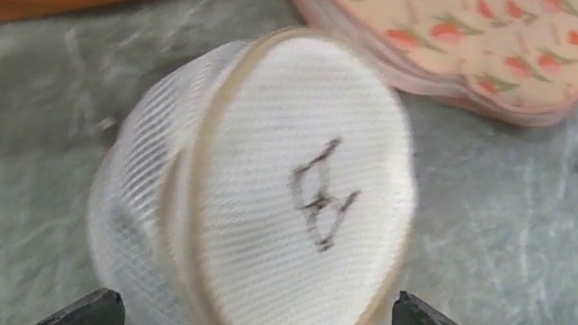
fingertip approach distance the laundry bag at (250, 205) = 0.079 m
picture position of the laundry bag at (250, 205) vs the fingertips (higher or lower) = higher
